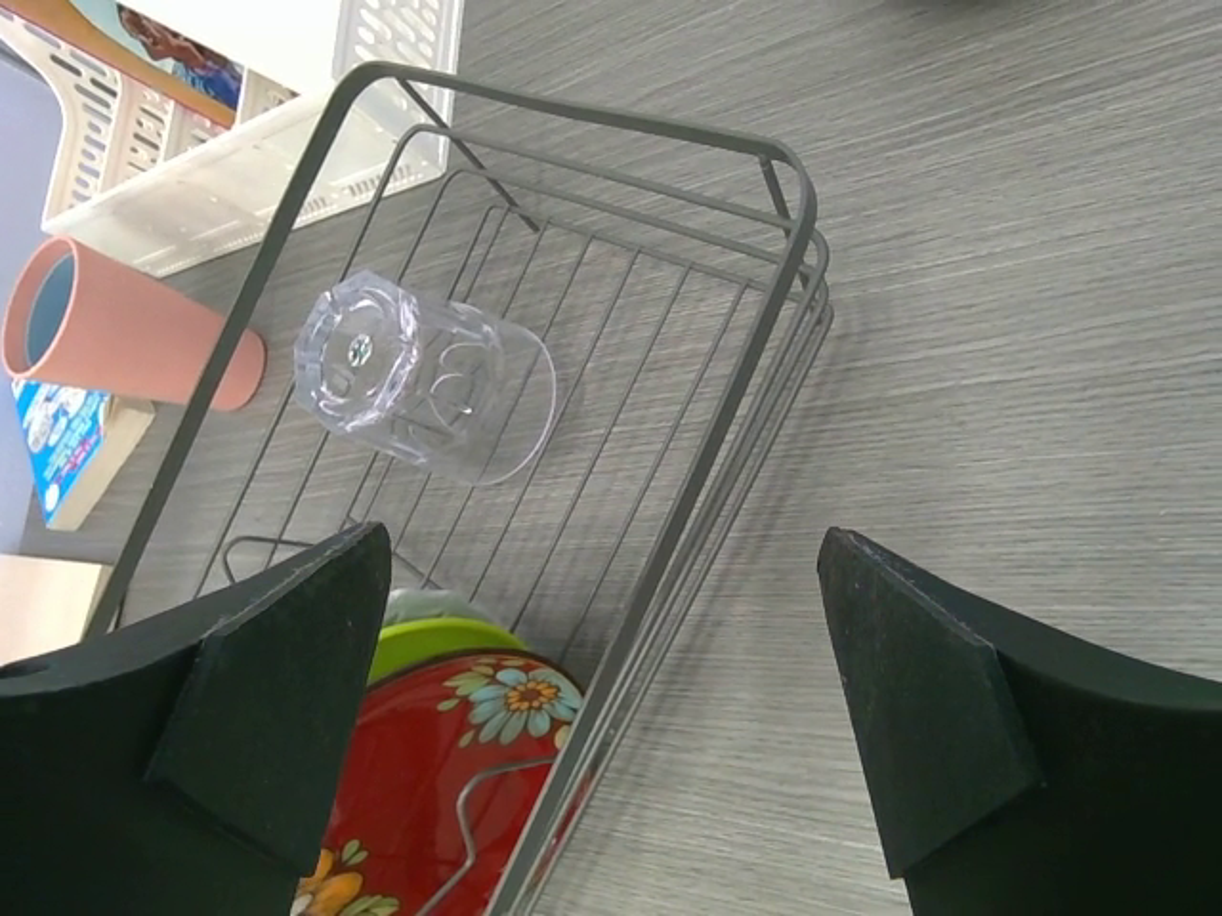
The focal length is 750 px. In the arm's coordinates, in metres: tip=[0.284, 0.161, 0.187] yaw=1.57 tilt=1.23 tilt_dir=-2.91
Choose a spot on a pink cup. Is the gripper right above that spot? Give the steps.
Pink cup: at (90, 323)
Going straight down, the gripper lands at: (839, 611)
Offset right in the image ≈ -0.366 m
Offset up in the image ≈ 0.160 m
Image right, in the arm's axes = (cos(yaw), sin(yaw)) = (cos(1.57), sin(1.57)) = (0.001, 1.000)
Image up, in the arm's axes = (-sin(yaw), cos(yaw)) = (-1.000, 0.001)
Move = offset right × image right + offset up × image up = -0.366 × (0.001, 1.000) + 0.160 × (-1.000, 0.001) = (-0.160, -0.366) m
New position = tip + move = (0.284, 0.161) + (-0.160, -0.366) = (0.124, -0.205) m
Length of the move = √((-0.160)² + (-0.366)²) = 0.399 m
Lined up (within 0.02 m)? 0.399 ≥ 0.02, so no
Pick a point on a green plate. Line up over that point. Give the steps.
Green plate: at (409, 644)
Going straight down, the gripper lands at: (839, 611)
Offset right in the image ≈ -0.122 m
Offset up in the image ≈ -0.015 m
Image right, in the arm's axes = (cos(yaw), sin(yaw)) = (cos(1.57), sin(1.57)) = (0.001, 1.000)
Image up, in the arm's axes = (-sin(yaw), cos(yaw)) = (-1.000, 0.001)
Move = offset right × image right + offset up × image up = -0.122 × (0.001, 1.000) + (-0.015) × (-1.000, 0.001) = (0.015, -0.122) m
New position = tip + move = (0.284, 0.161) + (0.015, -0.122) = (0.299, 0.039) m
Length of the move = √(0.015² + (-0.122)²) = 0.123 m
Lined up to begin with (within 0.02 m)? 0.123 ≥ 0.02, so no
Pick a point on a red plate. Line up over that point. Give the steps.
Red plate: at (464, 733)
Going straight down, the gripper lands at: (839, 611)
Offset right in the image ≈ -0.121 m
Offset up in the image ≈ -0.046 m
Image right, in the arm's axes = (cos(yaw), sin(yaw)) = (cos(1.57), sin(1.57)) = (0.001, 1.000)
Image up, in the arm's axes = (-sin(yaw), cos(yaw)) = (-1.000, 0.001)
Move = offset right × image right + offset up × image up = -0.121 × (0.001, 1.000) + (-0.046) × (-1.000, 0.001) = (0.046, -0.121) m
New position = tip + move = (0.284, 0.161) + (0.046, -0.121) = (0.330, 0.040) m
Length of the move = √(0.046² + (-0.121)²) = 0.129 m
Lined up to begin with (within 0.02 m)? 0.129 ≥ 0.02, so no
